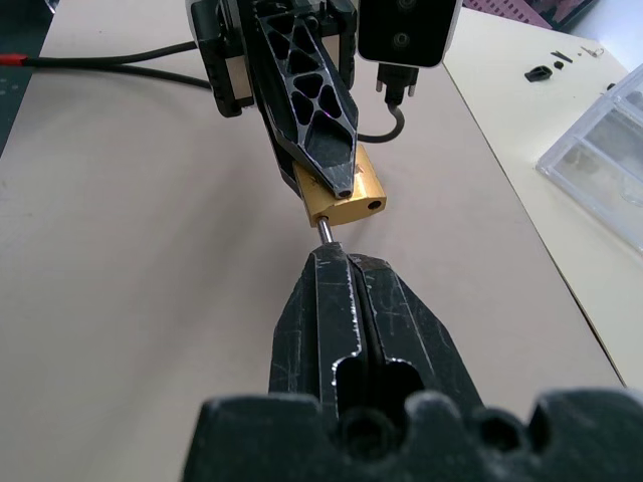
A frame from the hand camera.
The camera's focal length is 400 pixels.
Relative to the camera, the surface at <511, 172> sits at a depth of 15 inches.
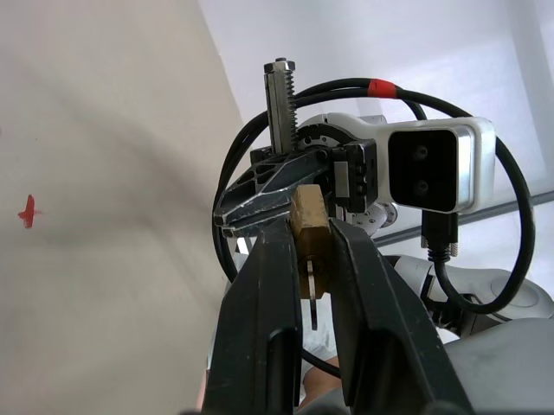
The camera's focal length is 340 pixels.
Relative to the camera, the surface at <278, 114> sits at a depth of 7 inches.
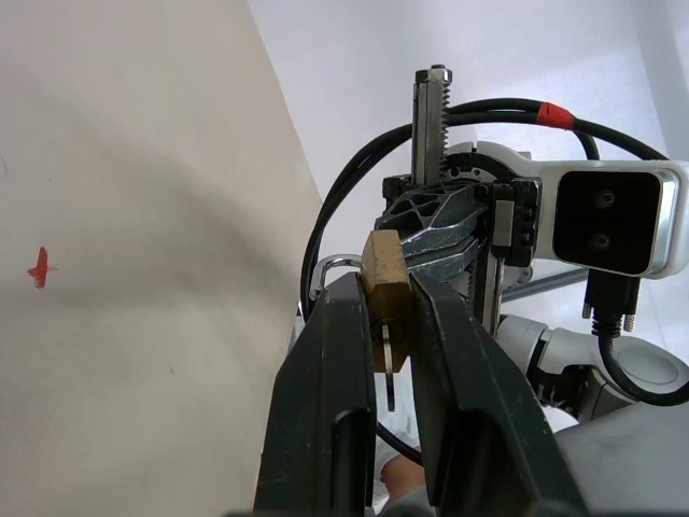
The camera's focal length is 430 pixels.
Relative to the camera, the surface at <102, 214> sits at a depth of 8 inches.
